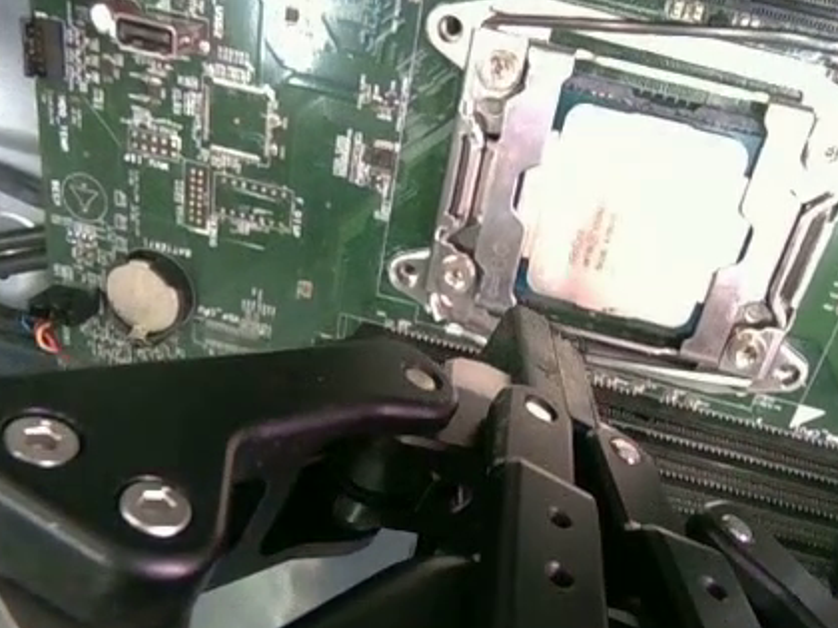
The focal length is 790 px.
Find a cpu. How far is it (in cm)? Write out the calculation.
Position in the image: (649, 202)
Edge pixels: (523, 188), (743, 243)
Apparent size = √((743 − 523)² + (243 − 188)²) = 227 px
Real size ≈ 4.9 cm
Distance from the camera = focal length × real size ÷ apparent size = 790 × 4.9 ÷ 227 = 17.1 cm
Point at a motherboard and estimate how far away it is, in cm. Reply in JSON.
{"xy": [240, 124], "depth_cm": 18.4}
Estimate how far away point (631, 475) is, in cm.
12.2
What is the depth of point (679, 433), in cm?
20.2
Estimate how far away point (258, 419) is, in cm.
8.9
